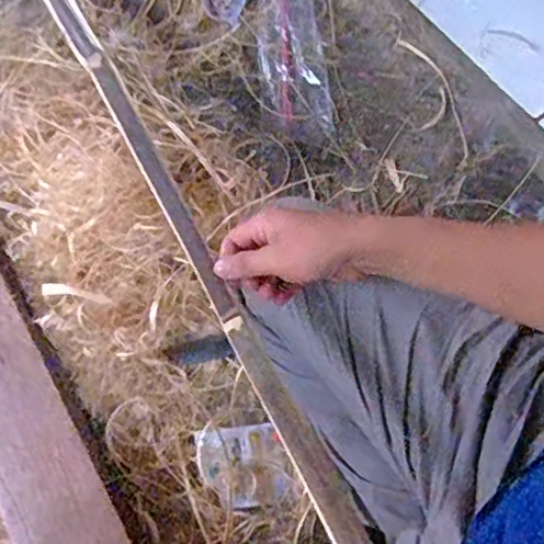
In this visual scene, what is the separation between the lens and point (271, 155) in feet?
2.651

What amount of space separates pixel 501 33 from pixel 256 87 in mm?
320

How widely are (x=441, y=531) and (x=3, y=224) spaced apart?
1.941 ft

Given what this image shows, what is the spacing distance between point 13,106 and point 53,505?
498 millimetres

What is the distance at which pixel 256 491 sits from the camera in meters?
0.685

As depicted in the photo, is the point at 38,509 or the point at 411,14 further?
the point at 411,14

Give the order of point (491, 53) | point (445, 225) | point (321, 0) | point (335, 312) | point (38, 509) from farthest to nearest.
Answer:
point (321, 0), point (491, 53), point (38, 509), point (335, 312), point (445, 225)

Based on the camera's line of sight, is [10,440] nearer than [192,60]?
Yes

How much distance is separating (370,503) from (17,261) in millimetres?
483

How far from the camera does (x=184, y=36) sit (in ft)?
2.838

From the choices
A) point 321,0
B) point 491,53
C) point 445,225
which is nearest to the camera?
point 445,225

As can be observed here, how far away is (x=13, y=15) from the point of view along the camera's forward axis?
2.967 ft

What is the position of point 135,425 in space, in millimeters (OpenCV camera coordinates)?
(-151, 170, 699)

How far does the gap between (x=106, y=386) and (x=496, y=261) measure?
1.497ft

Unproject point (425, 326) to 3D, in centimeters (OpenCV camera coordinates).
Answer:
(13.2, 4.7, 53.0)

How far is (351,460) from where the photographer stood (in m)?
0.625

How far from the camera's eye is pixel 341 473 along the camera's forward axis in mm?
637

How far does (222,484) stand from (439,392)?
0.287 meters

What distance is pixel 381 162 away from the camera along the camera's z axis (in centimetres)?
78.0

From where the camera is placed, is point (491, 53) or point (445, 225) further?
point (491, 53)

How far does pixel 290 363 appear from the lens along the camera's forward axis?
62.7 centimetres

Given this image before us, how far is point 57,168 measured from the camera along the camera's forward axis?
72.8 cm

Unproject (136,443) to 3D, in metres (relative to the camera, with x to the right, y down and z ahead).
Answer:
(-0.148, 0.188, 0.692)
